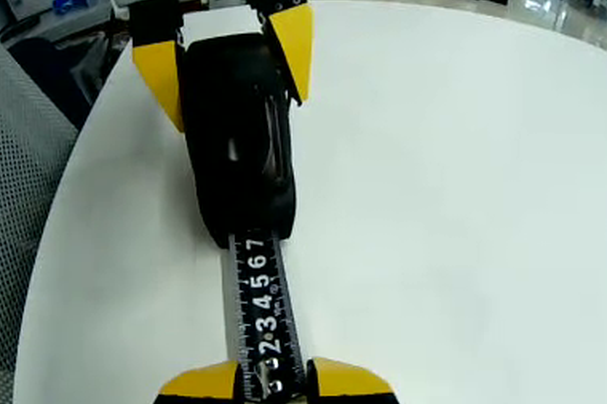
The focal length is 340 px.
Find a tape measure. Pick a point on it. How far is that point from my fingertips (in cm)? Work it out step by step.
Where the fingertips would meet: pixel (288, 358), depth ≈ 12.5 cm
Tape measure: pixel (270, 360), depth ≈ 11.1 cm
Ahead = object depth - fingertip depth = 11.1 - 12.5 = -1.4 cm
Right of the fingertips ≈ -0.7 cm
Down from the fingertips ≈ -0.6 cm
Total distance = √(ahead² + right² + down²) = √((-1.4)² + (-0.7)² + (-0.6)²) = 1.7 cm
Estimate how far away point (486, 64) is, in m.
0.316
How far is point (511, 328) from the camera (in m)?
0.129
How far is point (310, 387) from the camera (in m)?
0.094
